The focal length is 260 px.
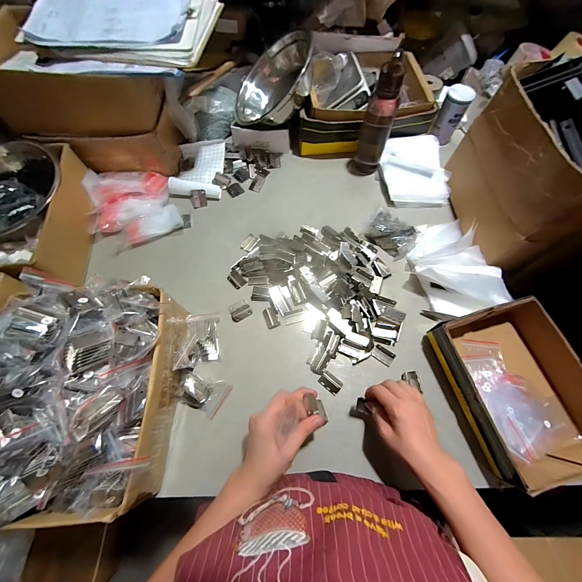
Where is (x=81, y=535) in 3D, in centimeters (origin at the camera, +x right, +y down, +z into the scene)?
(-62.9, 73.4, 79.1)

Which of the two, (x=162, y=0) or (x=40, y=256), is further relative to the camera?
(x=162, y=0)

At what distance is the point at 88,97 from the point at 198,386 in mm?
639

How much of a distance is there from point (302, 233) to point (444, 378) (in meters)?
0.411

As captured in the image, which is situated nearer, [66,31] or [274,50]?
[66,31]

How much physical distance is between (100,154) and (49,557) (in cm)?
103.9

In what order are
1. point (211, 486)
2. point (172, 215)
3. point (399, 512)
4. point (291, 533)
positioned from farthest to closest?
1. point (172, 215)
2. point (211, 486)
3. point (399, 512)
4. point (291, 533)

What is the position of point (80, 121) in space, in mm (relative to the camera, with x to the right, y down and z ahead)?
(-474, -382, 594)

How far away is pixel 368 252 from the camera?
1.939 feet

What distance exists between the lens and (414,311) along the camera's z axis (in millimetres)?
540

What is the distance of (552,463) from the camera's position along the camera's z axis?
39.0cm

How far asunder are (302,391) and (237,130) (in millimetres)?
642

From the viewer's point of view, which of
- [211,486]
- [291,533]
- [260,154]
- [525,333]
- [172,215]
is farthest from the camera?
[260,154]

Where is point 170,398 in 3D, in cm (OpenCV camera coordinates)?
(-20.5, 18.3, 45.0)

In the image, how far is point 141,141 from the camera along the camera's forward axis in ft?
1.958

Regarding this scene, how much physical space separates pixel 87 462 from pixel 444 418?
1.788 ft

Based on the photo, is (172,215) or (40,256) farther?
(172,215)

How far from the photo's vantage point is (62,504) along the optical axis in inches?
13.73

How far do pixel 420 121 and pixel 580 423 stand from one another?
0.727 metres

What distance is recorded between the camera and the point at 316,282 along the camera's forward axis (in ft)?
1.777

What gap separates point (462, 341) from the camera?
1.628 feet

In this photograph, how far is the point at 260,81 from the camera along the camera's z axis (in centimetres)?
70.5

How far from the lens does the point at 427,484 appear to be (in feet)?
1.119
